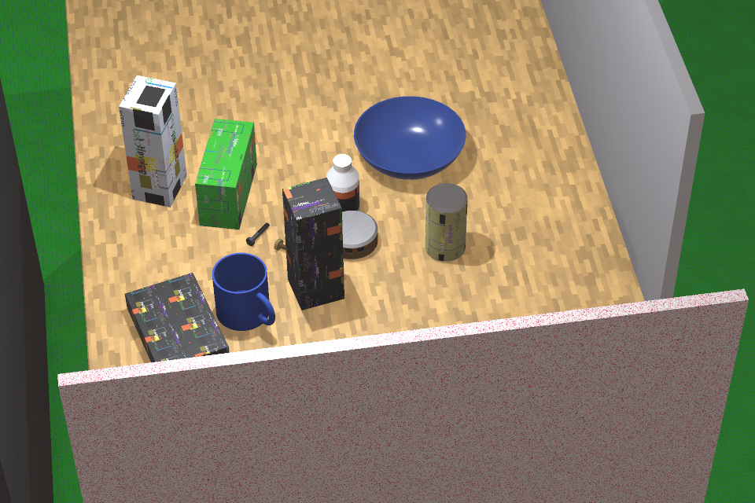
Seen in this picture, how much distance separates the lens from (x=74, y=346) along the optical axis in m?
3.883

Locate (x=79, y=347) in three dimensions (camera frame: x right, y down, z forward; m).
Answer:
(-0.644, 0.208, 3.880)

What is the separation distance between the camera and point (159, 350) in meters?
2.752

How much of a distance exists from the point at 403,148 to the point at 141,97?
18.90 inches

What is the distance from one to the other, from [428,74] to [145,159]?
580 mm

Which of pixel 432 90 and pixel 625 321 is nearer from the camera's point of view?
pixel 625 321

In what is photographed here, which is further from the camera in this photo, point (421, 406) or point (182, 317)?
point (182, 317)

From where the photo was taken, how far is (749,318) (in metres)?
3.926

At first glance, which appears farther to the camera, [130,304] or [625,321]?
[130,304]

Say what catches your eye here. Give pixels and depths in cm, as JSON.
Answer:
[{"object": "bolt", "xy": [257, 234], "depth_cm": 295.1}, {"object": "can", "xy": [359, 234], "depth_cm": 291.7}]

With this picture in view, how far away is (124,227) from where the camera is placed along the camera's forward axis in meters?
2.979

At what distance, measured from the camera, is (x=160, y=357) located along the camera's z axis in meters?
2.742

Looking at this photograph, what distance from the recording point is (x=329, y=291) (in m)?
2.842

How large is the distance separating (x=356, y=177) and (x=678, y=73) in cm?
61.9

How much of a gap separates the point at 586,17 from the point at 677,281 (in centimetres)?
112.2

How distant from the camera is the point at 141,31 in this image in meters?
3.321

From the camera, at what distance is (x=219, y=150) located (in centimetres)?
295.9

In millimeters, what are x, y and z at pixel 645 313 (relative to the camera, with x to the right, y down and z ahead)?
(354, 82, 2375)
